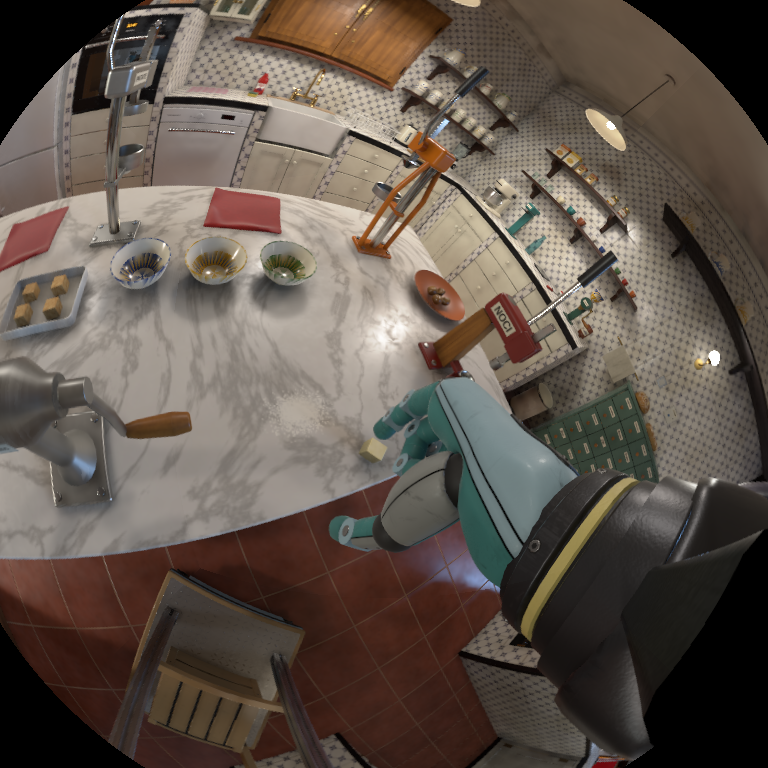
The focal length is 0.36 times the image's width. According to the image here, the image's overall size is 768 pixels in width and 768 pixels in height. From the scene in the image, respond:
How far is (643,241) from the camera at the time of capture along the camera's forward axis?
1313 mm

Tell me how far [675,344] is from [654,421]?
670 millimetres

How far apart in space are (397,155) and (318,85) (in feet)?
2.86

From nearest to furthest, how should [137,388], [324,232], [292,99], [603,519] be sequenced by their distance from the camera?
1. [603,519]
2. [137,388]
3. [324,232]
4. [292,99]

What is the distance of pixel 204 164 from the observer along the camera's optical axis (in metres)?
1.10

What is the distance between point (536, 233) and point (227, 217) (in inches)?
106.51

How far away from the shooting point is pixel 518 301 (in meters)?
1.89

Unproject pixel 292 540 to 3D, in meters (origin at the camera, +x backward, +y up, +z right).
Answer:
(-1.010, -0.684, -0.400)

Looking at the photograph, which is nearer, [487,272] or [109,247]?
[109,247]

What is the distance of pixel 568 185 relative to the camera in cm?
169.5

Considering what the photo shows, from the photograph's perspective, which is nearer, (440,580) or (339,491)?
(339,491)

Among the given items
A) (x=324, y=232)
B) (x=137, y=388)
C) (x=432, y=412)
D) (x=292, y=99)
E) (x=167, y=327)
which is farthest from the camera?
(x=292, y=99)

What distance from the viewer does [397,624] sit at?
1.02 m

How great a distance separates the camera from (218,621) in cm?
56.7

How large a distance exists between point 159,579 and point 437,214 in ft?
10.94

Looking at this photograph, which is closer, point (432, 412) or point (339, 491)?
point (432, 412)

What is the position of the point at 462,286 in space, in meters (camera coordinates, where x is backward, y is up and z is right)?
(-2.278, 0.877, 0.706)

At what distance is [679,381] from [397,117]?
3.36m

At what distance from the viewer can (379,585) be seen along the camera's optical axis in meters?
1.10

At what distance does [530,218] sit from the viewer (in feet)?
6.17

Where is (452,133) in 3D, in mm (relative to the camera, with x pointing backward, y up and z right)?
(-1929, 2615, 715)

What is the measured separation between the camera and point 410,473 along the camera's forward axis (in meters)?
0.10

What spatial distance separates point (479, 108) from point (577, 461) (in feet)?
11.60
